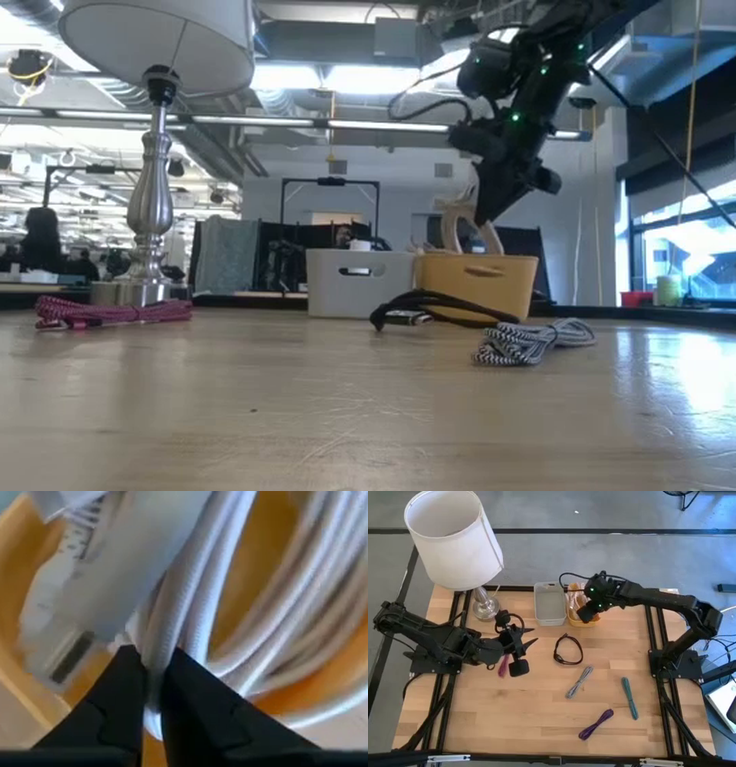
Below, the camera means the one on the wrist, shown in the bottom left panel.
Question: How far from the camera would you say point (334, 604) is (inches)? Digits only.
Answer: 6.7

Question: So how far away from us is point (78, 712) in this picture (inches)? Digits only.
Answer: 2.7

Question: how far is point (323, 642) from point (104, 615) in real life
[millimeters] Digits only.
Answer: 101

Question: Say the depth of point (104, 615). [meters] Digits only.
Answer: 0.102

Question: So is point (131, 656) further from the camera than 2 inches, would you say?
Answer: yes

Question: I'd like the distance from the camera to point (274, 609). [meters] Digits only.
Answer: 0.146

